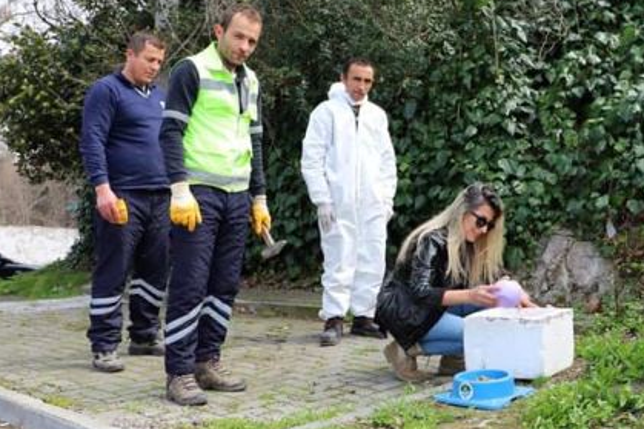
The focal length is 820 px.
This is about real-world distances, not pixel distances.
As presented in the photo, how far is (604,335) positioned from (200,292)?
257 centimetres

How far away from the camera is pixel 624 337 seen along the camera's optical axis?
505cm

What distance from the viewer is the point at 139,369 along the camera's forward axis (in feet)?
18.3

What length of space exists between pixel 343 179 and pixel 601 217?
211 cm

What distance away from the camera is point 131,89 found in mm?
5859

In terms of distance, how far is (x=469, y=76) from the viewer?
7.78 m

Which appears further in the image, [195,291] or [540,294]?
[540,294]

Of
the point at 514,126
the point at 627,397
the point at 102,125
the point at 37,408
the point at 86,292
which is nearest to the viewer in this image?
the point at 627,397

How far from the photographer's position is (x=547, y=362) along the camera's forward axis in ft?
14.2

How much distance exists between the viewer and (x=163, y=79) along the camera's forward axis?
31.8ft

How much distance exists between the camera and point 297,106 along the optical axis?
901 cm

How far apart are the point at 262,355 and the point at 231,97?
6.59 feet

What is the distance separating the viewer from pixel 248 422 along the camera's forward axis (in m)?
4.00

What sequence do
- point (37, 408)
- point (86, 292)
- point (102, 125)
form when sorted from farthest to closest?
point (86, 292) > point (102, 125) > point (37, 408)

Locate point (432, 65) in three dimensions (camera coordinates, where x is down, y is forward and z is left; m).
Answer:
(-1.50, 8.12, -1.11)

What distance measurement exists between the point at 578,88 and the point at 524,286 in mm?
1978

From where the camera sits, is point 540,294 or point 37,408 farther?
point 540,294

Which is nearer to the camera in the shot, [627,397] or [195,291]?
[627,397]

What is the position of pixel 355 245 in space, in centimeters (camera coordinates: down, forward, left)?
(24, 642, -27)

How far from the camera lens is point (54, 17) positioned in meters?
11.8

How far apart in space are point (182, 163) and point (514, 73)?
13.9 ft

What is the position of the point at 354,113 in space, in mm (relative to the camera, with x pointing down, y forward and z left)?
(-790, 6387, -258)

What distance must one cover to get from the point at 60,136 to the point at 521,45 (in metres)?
7.33
